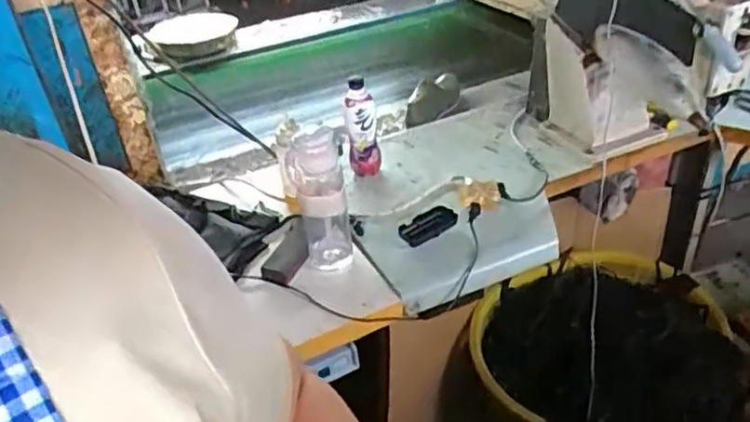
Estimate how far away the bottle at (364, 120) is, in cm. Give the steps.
Edges: (353, 75), (367, 176)
Actual span ≈ 21.3 cm
Span in the image = √((367 - 353)² + (176 - 75)²) = 102 px
Focal length ≈ 640 px
Distance = focal length × actual span / span in the image = 640 × 21.3 / 102 = 133.6 cm
